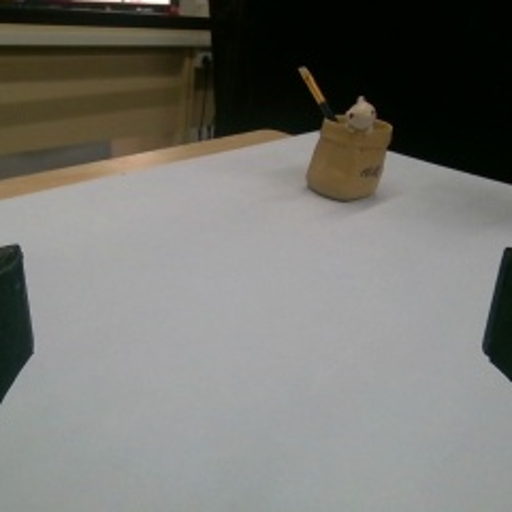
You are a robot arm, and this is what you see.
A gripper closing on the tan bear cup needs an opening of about 7.3 cm.
